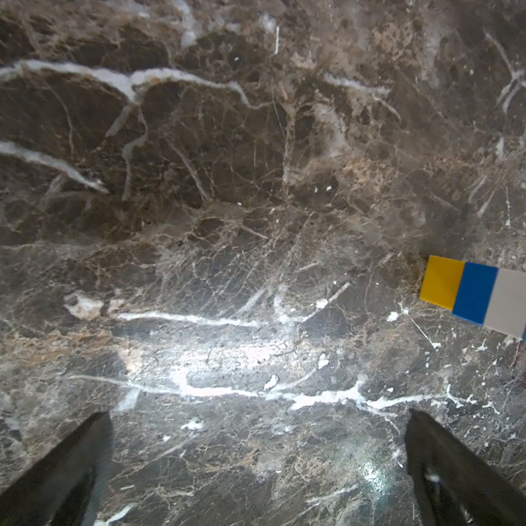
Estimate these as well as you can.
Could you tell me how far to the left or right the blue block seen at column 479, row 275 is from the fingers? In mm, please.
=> right 130 mm
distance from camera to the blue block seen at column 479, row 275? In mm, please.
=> about 172 mm
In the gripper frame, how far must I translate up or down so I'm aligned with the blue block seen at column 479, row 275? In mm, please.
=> up 5 mm
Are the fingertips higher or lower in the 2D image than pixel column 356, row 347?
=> lower
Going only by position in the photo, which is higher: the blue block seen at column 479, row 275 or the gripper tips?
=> the blue block seen at column 479, row 275
